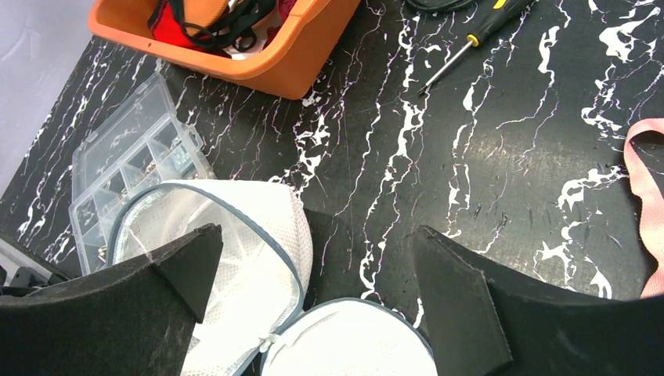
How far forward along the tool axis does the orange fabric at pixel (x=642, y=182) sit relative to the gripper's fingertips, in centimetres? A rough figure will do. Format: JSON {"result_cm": 8}
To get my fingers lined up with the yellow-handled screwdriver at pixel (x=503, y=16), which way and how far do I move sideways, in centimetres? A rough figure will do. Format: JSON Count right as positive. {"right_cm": 18}
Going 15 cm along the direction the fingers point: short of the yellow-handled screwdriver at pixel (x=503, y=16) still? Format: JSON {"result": true}
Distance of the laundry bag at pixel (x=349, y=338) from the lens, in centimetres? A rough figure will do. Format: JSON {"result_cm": 29}
